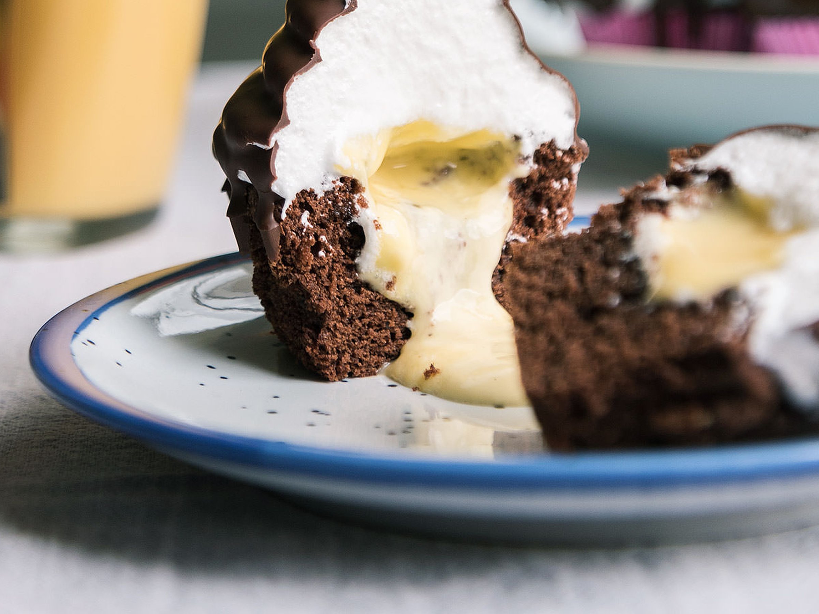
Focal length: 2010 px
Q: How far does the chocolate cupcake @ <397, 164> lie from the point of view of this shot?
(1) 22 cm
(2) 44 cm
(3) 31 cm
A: (3)
